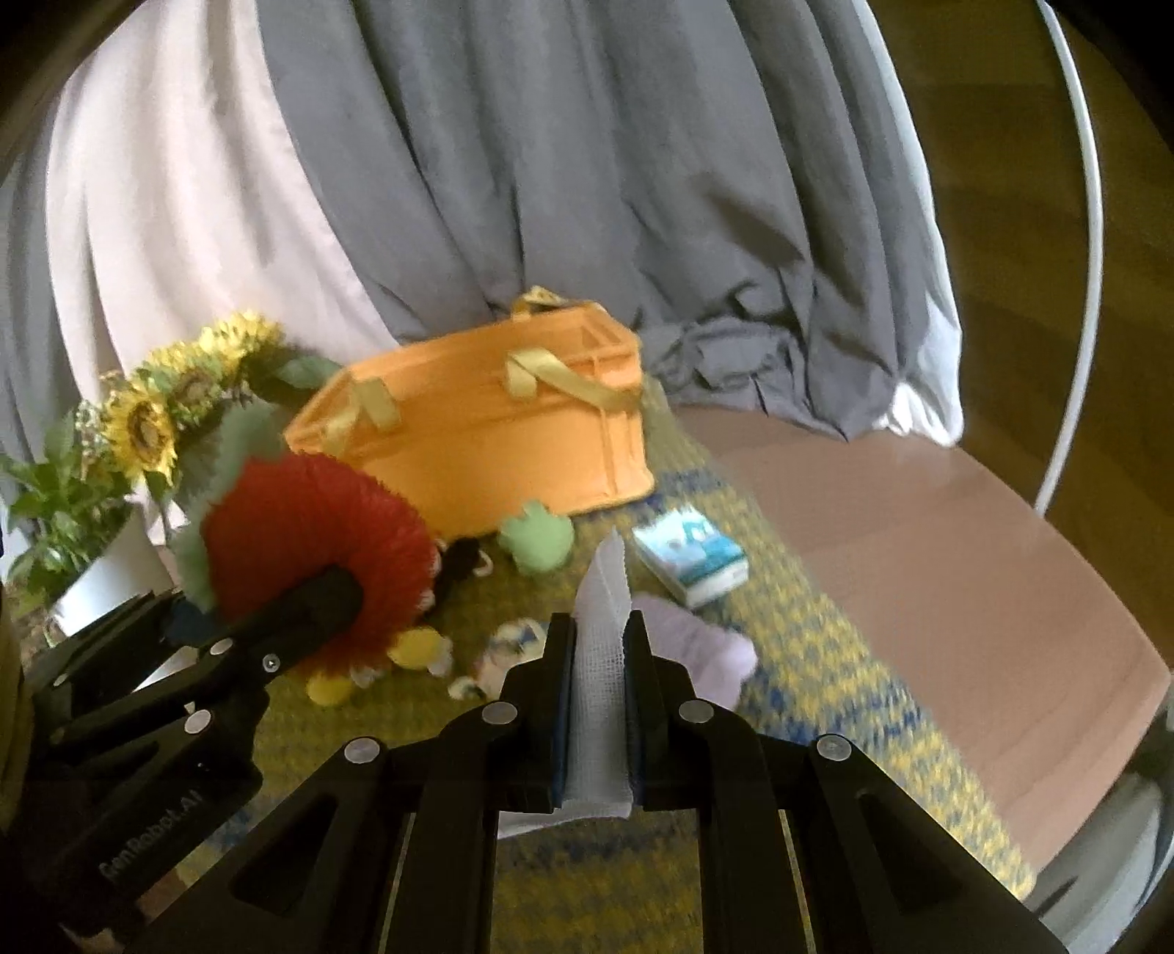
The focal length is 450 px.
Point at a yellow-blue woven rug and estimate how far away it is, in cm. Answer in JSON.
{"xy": [807, 660], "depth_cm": 23.9}
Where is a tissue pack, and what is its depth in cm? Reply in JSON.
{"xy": [690, 558], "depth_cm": 29.0}
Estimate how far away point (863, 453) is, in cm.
41.9
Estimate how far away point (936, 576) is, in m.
0.273
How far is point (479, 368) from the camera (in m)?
0.461
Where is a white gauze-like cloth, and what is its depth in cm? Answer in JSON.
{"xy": [602, 660], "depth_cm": 9.9}
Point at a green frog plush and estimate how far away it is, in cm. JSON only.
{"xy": [539, 539], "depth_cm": 33.1}
